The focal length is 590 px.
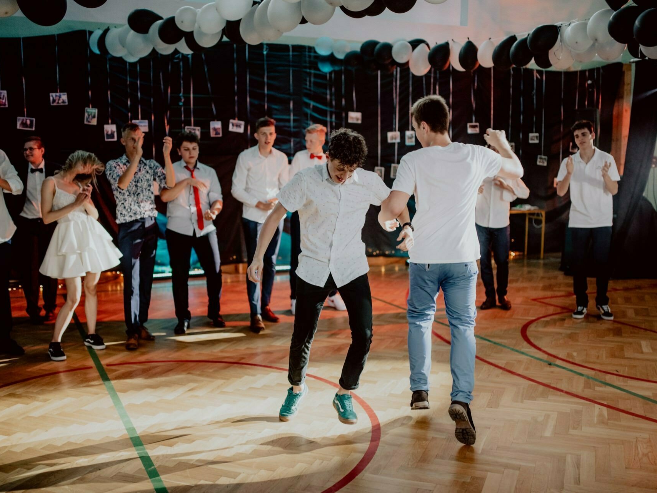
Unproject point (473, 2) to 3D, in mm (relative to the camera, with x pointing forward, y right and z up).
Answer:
(8974, 2217, 3717)

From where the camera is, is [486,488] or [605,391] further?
[605,391]

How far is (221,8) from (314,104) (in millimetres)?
3803

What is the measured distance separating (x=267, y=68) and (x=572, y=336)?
5.67 metres

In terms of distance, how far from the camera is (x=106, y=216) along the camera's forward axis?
7415mm

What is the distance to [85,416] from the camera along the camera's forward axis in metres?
3.25

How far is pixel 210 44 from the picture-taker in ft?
17.9

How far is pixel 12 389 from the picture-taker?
12.2 ft

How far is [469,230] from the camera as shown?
2.97m

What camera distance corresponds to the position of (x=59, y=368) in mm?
4110

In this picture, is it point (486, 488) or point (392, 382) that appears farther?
point (392, 382)

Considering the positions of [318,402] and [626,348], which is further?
[626,348]

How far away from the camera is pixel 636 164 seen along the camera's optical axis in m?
7.62

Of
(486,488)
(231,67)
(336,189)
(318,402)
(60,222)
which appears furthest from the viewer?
(231,67)

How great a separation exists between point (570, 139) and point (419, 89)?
2991 mm

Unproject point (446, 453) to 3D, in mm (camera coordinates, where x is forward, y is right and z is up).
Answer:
(2765, 554, -971)

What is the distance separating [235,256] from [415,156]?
5.80m

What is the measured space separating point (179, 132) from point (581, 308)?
5.51 metres

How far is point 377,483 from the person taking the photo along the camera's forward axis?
8.15ft

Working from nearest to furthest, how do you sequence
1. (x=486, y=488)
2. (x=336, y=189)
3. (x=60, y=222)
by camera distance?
1. (x=486, y=488)
2. (x=336, y=189)
3. (x=60, y=222)

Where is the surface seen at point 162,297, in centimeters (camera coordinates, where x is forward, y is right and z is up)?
(666, -188, -58)

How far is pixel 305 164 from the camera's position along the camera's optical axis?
5.55 metres

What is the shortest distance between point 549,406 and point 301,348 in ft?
4.80
